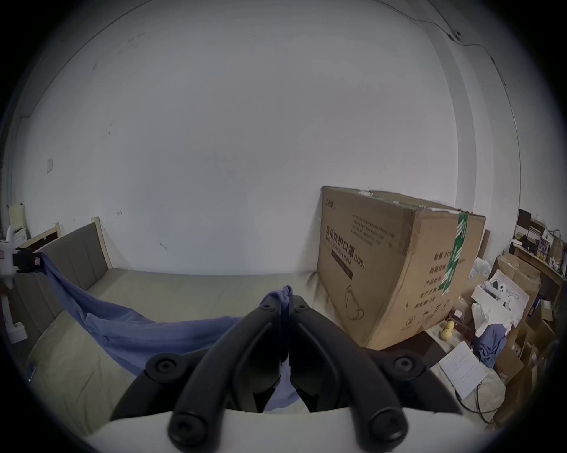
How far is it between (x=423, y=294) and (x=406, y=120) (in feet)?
3.523

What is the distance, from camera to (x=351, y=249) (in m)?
0.562

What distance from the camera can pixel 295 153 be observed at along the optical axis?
78.9cm

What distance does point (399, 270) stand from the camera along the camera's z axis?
1.050ft

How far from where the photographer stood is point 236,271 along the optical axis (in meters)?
0.935

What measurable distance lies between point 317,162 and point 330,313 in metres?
0.724

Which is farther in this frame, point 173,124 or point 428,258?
point 173,124

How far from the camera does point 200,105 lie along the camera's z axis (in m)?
0.650

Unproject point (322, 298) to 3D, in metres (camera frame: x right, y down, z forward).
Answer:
(0.187, 0.338, 0.735)

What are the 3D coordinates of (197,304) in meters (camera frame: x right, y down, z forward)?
(-0.386, 0.351, 0.641)

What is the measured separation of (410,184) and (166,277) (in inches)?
65.43

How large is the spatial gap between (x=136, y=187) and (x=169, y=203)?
0.849 ft

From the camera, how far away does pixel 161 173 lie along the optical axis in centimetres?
72.4

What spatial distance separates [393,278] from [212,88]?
1.103 metres

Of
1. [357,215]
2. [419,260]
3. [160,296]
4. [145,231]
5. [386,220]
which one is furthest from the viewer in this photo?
[145,231]

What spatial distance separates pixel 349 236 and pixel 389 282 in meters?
0.258

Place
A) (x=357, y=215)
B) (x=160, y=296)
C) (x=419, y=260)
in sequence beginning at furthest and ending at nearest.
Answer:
(x=160, y=296), (x=357, y=215), (x=419, y=260)

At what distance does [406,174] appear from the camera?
88.4cm

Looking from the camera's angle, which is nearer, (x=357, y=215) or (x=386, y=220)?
(x=386, y=220)

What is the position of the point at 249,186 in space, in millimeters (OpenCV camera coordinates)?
(-168, -202, 814)

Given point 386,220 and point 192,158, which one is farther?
point 192,158

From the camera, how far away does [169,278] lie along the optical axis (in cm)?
80.6

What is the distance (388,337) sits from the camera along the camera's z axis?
15.52 inches
